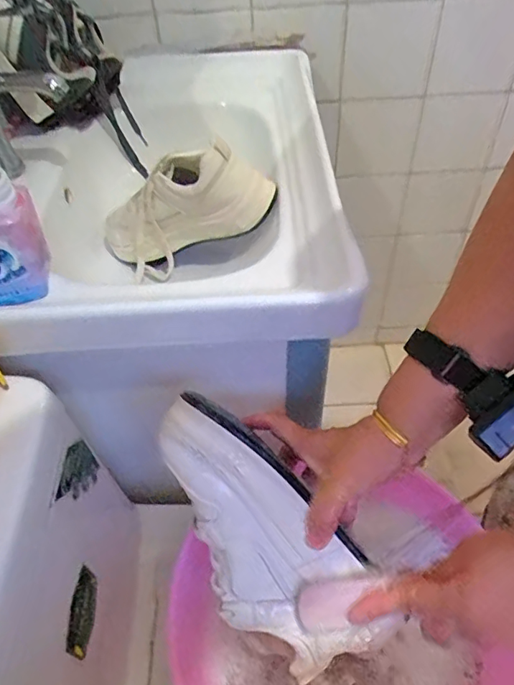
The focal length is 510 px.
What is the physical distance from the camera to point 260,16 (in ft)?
2.76

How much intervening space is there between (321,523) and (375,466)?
0.06m

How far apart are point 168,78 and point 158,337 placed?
2.048 feet

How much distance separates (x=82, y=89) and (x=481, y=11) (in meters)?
0.66

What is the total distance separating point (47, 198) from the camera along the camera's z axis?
27.24 inches

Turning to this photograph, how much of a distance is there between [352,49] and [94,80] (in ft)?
1.41

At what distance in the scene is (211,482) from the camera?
37.6cm

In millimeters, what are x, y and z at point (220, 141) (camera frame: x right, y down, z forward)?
(-45, -244, 615)

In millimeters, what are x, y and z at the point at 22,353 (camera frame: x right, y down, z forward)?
(-228, 11, 495)

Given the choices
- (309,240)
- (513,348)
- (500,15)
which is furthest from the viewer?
(500,15)

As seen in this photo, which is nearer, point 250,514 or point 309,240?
point 250,514

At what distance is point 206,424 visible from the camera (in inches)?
14.77

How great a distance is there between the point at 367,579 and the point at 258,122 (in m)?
0.67

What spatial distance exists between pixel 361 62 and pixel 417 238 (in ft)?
1.54

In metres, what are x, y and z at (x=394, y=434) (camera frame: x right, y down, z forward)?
(0.108, 0.072, 0.399)

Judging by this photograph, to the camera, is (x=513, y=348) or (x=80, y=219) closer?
(x=513, y=348)

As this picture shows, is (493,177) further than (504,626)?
Yes

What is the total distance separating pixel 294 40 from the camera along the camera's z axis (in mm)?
873

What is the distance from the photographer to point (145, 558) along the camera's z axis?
2.243 ft

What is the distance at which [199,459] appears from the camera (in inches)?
14.80

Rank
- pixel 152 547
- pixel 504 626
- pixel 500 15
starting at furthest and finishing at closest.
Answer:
pixel 500 15 → pixel 152 547 → pixel 504 626

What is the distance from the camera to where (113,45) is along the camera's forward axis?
79.8 cm

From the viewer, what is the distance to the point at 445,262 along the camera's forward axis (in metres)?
1.25
